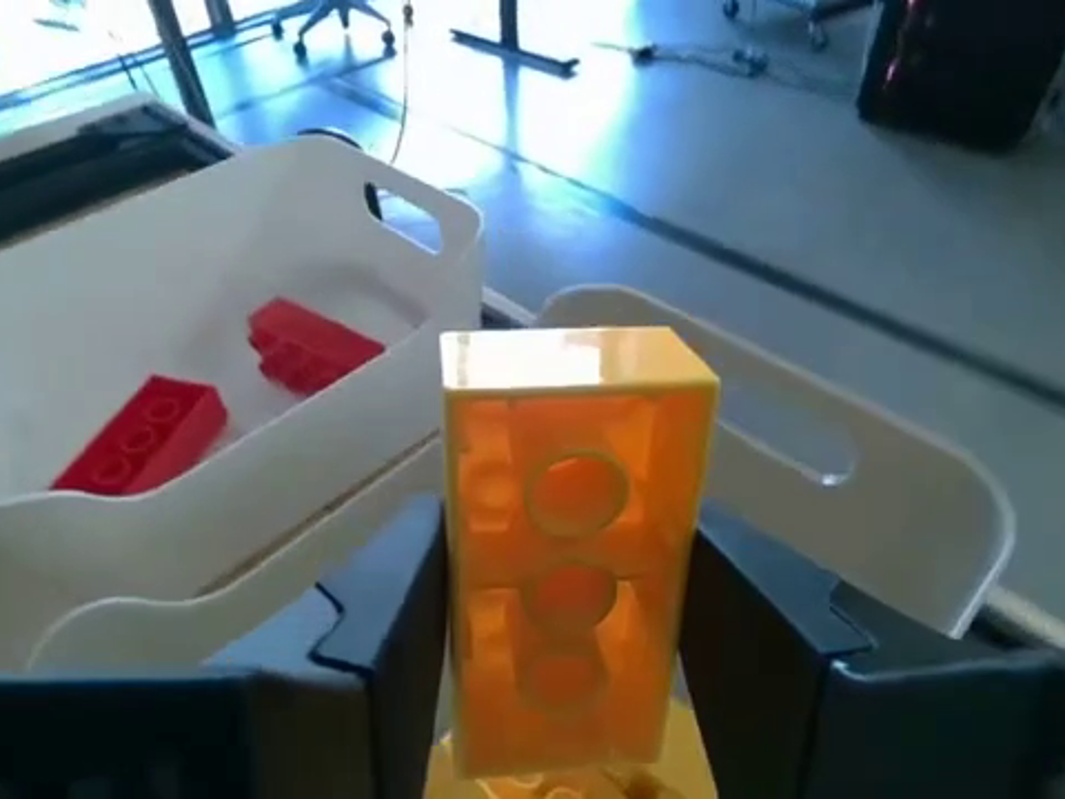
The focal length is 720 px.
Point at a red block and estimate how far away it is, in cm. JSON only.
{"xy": [313, 351], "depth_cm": 29.0}
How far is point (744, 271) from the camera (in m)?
1.828
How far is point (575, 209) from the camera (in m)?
2.103
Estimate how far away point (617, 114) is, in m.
2.560
